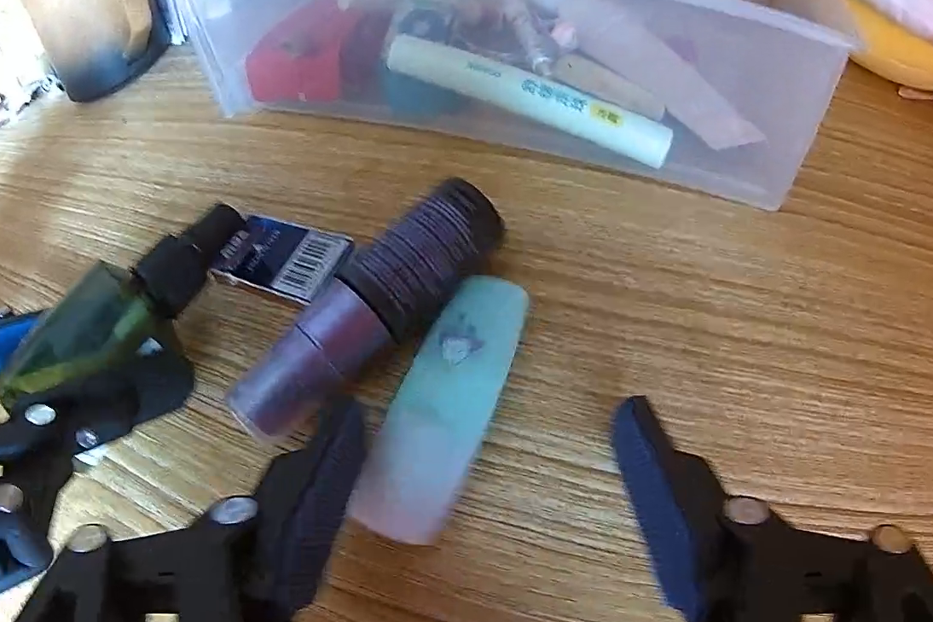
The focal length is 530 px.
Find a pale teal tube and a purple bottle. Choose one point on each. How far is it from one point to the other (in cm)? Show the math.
Pale teal tube: pixel (444, 404), depth ≈ 11.9 cm
Purple bottle: pixel (368, 309), depth ≈ 12.6 cm
Offset across the image ≈ 2.9 cm
Depth offset = 12.6 - 11.9 = 0.7 cm
Distance = √(offset across the image² + depth offset²) = √(2.9² + 0.7²) = 3.0 cm
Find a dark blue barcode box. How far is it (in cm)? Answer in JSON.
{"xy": [287, 253], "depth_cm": 16.1}
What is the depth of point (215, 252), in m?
0.148
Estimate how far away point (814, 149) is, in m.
0.187
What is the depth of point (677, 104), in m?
0.150
